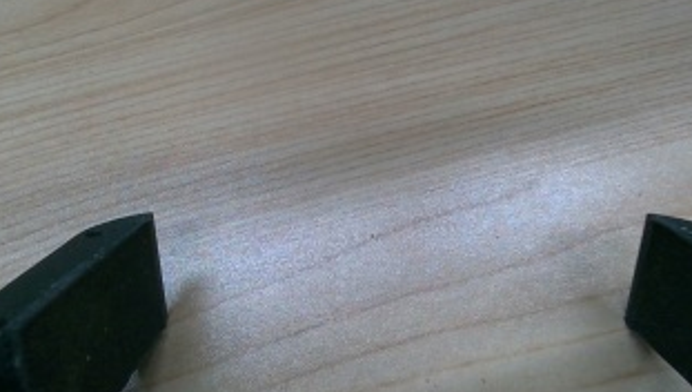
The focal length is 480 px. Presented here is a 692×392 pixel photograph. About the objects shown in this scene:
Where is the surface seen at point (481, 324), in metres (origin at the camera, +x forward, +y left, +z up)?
(0.112, -0.032, -0.030)

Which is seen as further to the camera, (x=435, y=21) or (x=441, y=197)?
(x=435, y=21)

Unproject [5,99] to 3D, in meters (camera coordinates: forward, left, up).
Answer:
(0.139, 0.099, 0.028)

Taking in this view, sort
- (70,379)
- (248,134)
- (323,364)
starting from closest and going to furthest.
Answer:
(70,379) < (323,364) < (248,134)

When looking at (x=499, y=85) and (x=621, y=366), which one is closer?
(x=621, y=366)

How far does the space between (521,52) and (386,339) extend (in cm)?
9.9

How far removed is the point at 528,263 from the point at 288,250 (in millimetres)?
60

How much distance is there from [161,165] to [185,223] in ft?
0.06

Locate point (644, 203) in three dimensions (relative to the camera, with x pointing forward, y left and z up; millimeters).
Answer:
(127, -79, -2)

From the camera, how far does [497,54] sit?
150 millimetres

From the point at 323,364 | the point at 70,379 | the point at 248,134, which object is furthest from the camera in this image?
the point at 248,134

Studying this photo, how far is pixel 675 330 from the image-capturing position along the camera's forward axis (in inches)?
3.18

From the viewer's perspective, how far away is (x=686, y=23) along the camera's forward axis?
0.16 meters

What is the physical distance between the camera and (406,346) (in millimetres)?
110

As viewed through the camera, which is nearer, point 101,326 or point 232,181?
point 101,326

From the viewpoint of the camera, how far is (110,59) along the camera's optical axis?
14.6cm

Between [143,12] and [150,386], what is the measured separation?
0.378 feet

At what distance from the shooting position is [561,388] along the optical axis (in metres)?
0.11

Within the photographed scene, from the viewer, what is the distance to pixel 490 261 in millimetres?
119

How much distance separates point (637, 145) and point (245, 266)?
11.3 centimetres

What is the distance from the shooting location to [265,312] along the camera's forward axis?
0.370ft

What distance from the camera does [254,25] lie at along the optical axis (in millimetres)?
154
